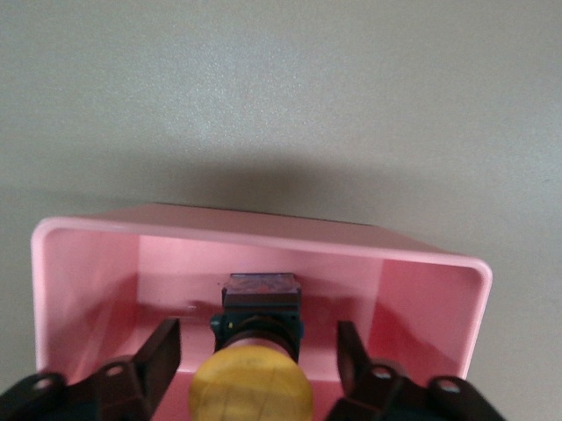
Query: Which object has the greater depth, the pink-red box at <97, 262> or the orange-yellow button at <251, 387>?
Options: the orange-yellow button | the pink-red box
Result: the pink-red box
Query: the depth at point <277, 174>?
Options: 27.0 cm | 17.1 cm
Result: 17.1 cm
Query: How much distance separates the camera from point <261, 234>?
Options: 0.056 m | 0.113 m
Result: 0.113 m
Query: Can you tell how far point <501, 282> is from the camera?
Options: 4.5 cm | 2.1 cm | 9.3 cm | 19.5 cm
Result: 19.5 cm
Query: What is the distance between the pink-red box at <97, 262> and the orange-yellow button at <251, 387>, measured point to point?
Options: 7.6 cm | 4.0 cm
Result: 7.6 cm
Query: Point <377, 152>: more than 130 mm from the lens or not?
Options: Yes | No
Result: Yes
